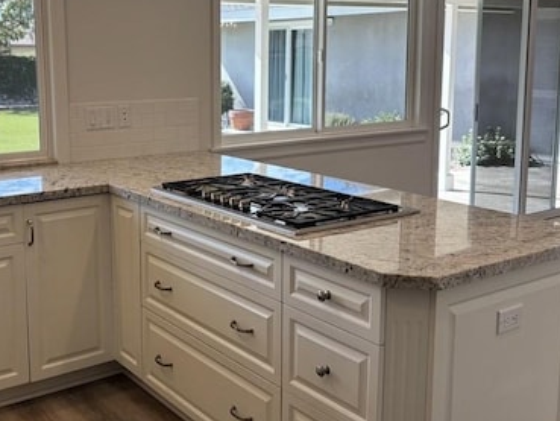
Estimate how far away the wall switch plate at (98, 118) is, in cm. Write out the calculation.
Opposite edges: (85, 119), (114, 119)
Actual size ~ 14.9 cm
Size in pixels = 114 - 85 = 29 px
Focal length ~ 700 px
Depth = focal length * actual size / size in pixels = 700 * 14.9 / 29 = 359.7 cm
